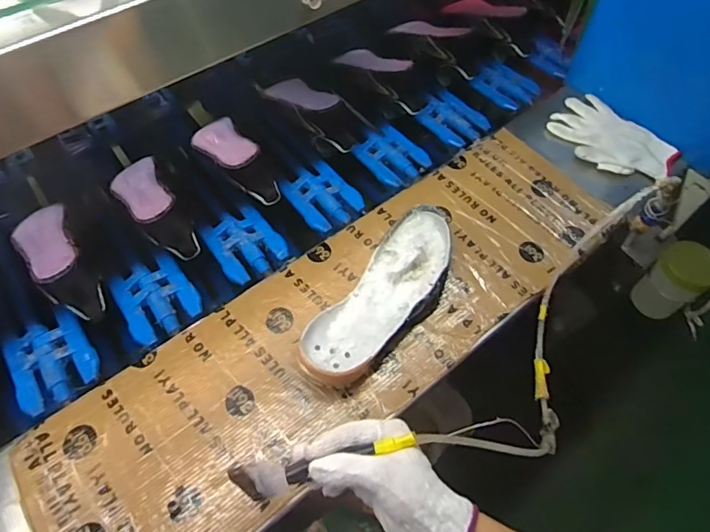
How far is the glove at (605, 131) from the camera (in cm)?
79.0
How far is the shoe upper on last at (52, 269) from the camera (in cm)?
65.8
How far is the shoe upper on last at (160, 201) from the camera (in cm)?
69.8
